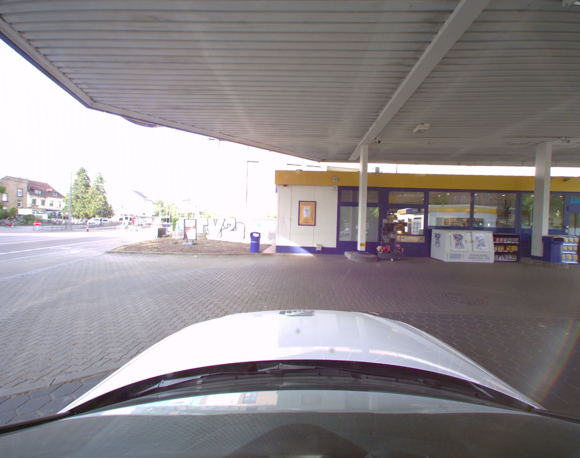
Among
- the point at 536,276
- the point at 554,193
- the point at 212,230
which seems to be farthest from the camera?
the point at 212,230

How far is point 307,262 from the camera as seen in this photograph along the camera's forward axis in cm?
774

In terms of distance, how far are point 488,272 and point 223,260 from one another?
29.7ft

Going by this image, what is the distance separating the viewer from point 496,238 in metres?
8.64

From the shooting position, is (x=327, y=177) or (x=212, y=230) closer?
(x=327, y=177)

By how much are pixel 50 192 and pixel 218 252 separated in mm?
94211

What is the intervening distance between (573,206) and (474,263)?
5476 mm

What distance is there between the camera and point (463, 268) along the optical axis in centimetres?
728

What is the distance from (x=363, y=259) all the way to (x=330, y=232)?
2.01 m

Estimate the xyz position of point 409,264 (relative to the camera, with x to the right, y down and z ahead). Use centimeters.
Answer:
(397, 127, 750)

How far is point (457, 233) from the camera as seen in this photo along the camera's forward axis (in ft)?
27.2

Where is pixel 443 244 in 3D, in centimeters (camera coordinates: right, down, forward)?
(576, 65, 839)

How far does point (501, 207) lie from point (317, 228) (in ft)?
43.6

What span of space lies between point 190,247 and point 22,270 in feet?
18.2

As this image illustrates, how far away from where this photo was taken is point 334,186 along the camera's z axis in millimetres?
9162

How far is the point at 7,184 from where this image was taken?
57.2m

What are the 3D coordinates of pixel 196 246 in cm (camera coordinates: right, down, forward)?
(-532, 101, 1178)

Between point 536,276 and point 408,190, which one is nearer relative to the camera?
point 536,276

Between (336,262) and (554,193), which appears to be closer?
(336,262)

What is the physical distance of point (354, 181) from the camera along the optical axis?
9.17 meters

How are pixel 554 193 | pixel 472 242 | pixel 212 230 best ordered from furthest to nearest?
pixel 212 230 → pixel 554 193 → pixel 472 242

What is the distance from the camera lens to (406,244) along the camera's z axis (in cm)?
925

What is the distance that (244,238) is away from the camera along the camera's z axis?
1583 centimetres
